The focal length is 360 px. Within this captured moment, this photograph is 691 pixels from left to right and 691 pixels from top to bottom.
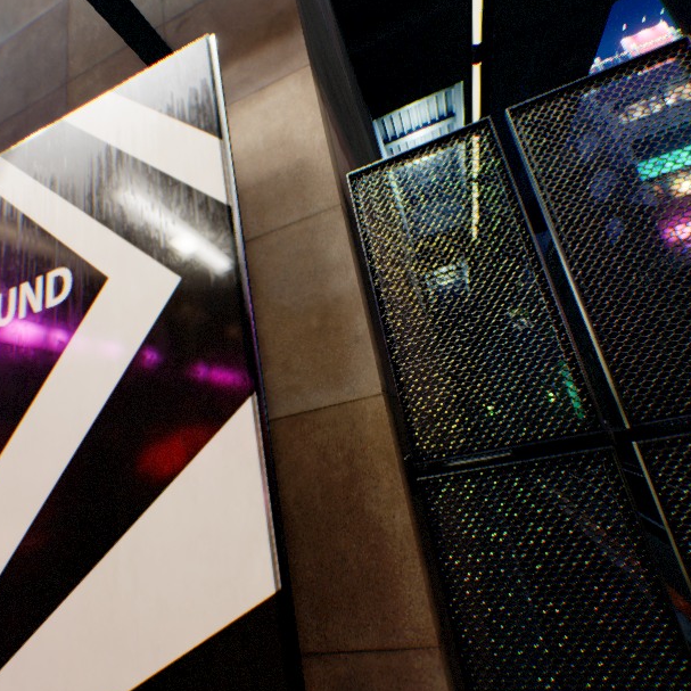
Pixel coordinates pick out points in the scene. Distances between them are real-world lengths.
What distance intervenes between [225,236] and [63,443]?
5.14ft

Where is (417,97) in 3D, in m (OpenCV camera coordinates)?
(2.36, -8.19, 11.86)

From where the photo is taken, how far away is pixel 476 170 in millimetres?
5691

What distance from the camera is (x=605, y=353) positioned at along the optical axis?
7.37 ft

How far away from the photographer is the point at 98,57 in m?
4.34

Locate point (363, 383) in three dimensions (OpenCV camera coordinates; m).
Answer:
(0.13, 0.26, 2.55)

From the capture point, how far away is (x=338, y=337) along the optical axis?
268 centimetres

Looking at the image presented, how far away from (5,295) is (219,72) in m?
2.18

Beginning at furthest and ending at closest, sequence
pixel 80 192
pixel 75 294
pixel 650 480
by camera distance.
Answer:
pixel 80 192 > pixel 75 294 > pixel 650 480

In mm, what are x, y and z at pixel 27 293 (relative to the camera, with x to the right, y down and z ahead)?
(-2215, -367, 2560)

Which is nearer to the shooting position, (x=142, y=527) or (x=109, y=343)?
(x=142, y=527)

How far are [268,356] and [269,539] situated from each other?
4.71 ft

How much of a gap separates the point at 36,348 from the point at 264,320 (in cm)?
149

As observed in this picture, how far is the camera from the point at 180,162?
7.58 ft

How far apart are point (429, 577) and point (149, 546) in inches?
66.5

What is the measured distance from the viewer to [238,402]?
185 cm

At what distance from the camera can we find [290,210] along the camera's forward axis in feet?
9.93

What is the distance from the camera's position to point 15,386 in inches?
95.4

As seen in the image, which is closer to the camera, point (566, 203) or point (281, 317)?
point (281, 317)

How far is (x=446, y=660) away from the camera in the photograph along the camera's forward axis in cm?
222

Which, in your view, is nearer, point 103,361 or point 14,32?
point 103,361

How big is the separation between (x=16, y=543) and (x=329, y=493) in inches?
72.8

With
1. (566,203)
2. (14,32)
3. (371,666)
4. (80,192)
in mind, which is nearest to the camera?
(371,666)
